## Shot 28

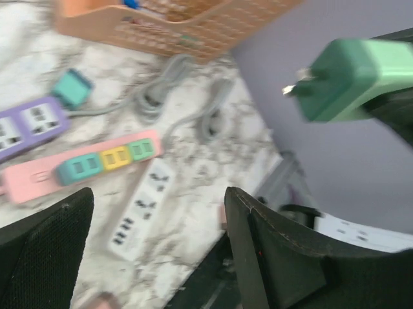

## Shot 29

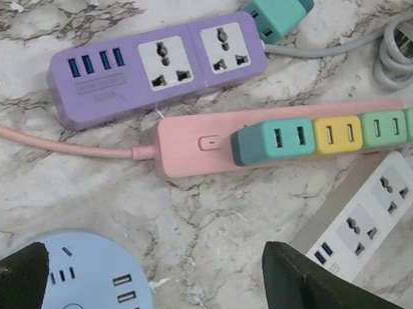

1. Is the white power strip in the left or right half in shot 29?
Right
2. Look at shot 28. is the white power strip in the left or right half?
Left
